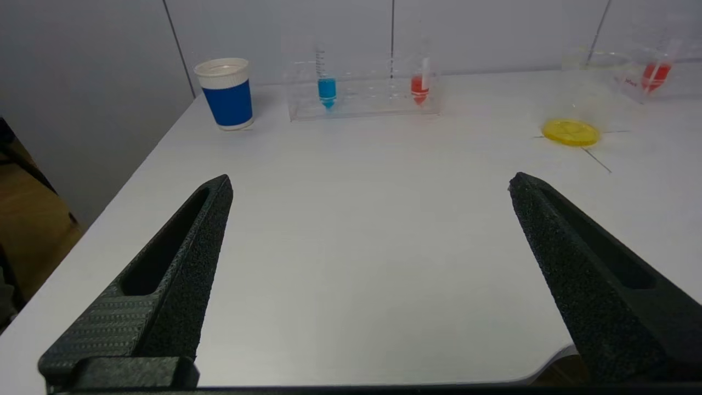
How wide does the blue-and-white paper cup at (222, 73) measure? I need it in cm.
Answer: 6.4cm.
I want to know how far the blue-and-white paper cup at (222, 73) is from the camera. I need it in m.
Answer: 0.494m.
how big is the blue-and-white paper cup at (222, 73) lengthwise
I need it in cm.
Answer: 11.2cm.
